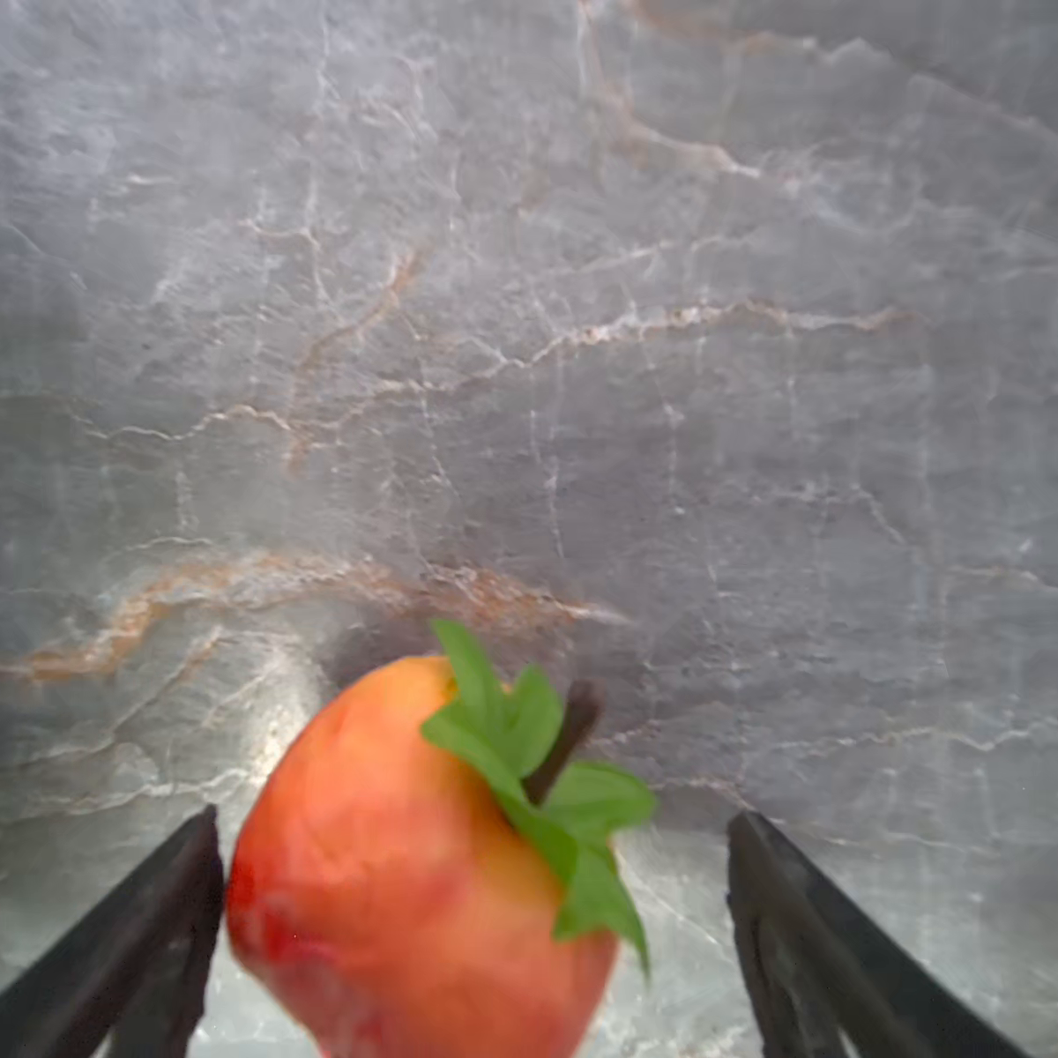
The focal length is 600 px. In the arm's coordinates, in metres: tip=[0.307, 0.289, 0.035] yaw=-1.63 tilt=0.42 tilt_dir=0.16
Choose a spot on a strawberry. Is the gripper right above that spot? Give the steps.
Strawberry: at (405, 870)
Going straight down, the gripper lands at: (464, 850)
Error right in the picture ≈ -0.006 m
Error up in the picture ≈ 0.009 m (measured in the arm's xy plane; from this camera angle, the point appears below the landing spot)
Picture right, in the arm's axes = (cos(yaw), sin(yaw)) = (cos(-1.63), sin(-1.63)) = (-0.059, -0.998)
Picture up, in the arm's axes = (-sin(yaw), cos(yaw)) = (0.998, -0.059)
Move = error right * picture right + error up * picture up = -0.006 * (-0.059, -0.998) + 0.009 * (0.998, -0.059) = (0.009, 0.005) m
Goal = tip + move = (0.307, 0.289) + (0.009, 0.005) = (0.316, 0.294) m
Distance to move = sqrt(0.009^2 + 0.005^2) = 0.010 m
Lined up (within 0.02 m)? 0.010 < 0.02, so yes
